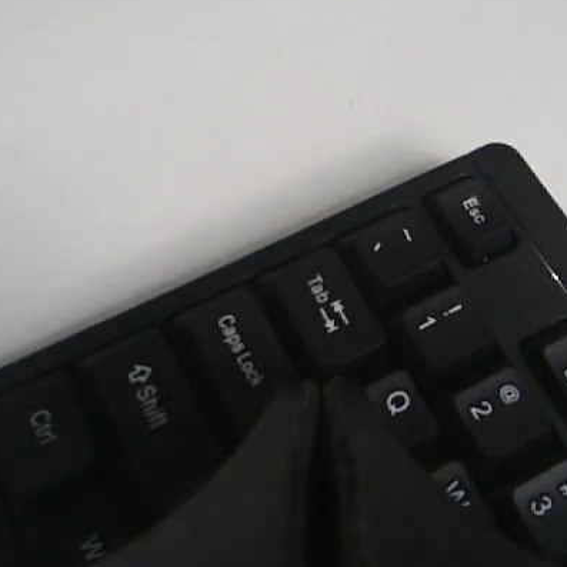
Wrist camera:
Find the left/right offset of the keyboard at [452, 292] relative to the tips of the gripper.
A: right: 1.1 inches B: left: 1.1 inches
A
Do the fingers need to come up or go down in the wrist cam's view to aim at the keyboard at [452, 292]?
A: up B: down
A
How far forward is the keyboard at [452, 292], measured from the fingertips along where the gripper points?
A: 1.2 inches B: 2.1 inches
A
